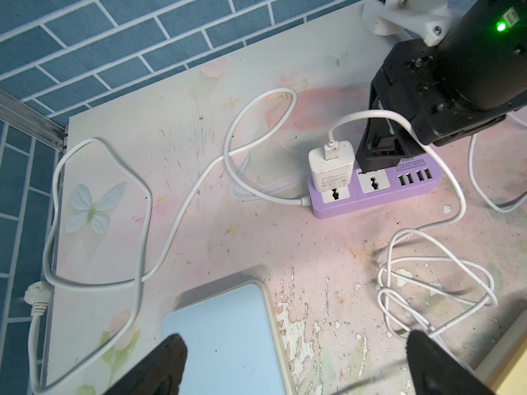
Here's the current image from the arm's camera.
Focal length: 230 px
Which way should the gripper drift, left or right, to bump into the power strip? Answer: Right
Would packing the power strip away shrink the tally of items left of the gripper in the camera's view? Answer: No
